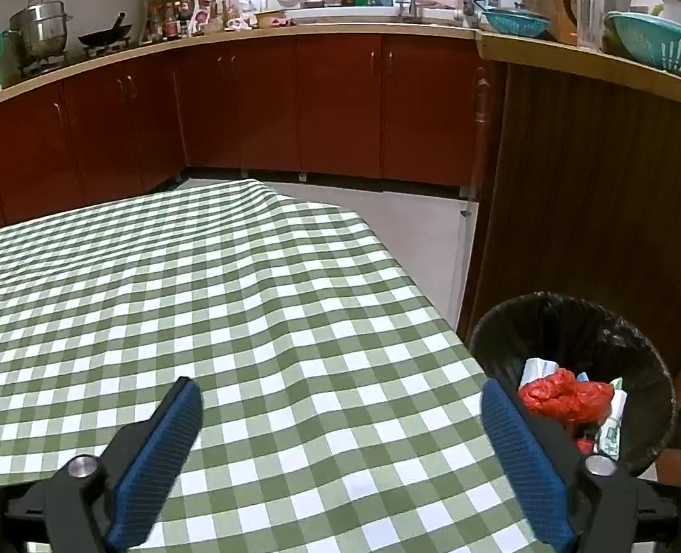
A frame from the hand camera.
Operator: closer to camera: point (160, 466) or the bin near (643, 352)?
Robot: That would be point (160, 466).
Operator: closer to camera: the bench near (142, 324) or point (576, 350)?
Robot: That would be the bench near (142, 324).
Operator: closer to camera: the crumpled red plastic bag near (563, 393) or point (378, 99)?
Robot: That would be the crumpled red plastic bag near (563, 393).
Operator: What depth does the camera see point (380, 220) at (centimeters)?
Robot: Looks like 168.0 cm.
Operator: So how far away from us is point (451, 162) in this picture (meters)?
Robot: It's roughly 1.733 m from the lens.
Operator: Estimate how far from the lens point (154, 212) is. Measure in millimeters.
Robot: Maybe 511 mm.
